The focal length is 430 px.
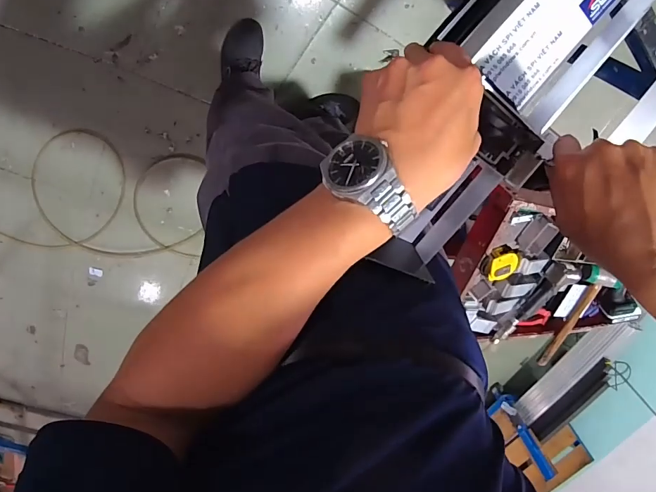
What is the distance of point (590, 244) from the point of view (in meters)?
0.243

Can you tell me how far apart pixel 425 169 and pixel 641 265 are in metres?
0.148

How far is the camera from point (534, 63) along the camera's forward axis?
0.333 meters

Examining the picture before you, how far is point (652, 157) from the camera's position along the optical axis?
22.2 centimetres

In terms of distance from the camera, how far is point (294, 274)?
0.816 feet

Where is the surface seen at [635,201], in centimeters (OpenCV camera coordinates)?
(18.6, -3.1, 21.6)

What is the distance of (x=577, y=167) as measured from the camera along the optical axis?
0.242 m

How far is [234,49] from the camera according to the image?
0.994m

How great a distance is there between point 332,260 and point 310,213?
0.099ft

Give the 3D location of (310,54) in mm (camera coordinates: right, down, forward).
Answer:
(-66, -510, 1083)

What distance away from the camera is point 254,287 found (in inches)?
9.63

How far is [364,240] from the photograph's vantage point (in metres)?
0.257

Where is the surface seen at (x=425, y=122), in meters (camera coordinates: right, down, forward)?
(0.057, -0.075, 0.250)

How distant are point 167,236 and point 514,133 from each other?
1191mm

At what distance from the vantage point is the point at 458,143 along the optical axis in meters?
0.260
